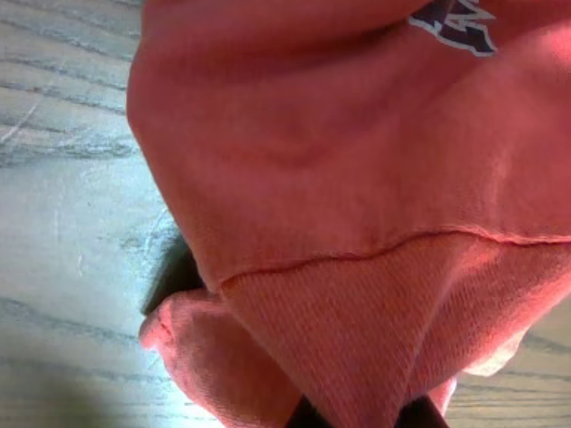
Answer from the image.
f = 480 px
What is the distance between point (185, 57) and point (101, 314), measured point to point, in inches? Answer: Around 3.8 inches, point to point.
Looking at this photo, what's the depth of point (547, 427), in inches? Answer: Point (547, 427) sits about 9.2 inches away.
I'd like the distance from the camera to point (84, 193). Use inches. Answer: It's roughly 6.1 inches from the lens.
Point (185, 57) is how far from the camera, in inches? Answer: The camera is 4.7 inches from point (185, 57).
Now find how far point (75, 376) is from point (113, 156). Use inches. Answer: My estimate is 3.3 inches.
Please tell me the depth of point (101, 314) as seen from the camera. Use inches. Answer: About 6.8 inches.
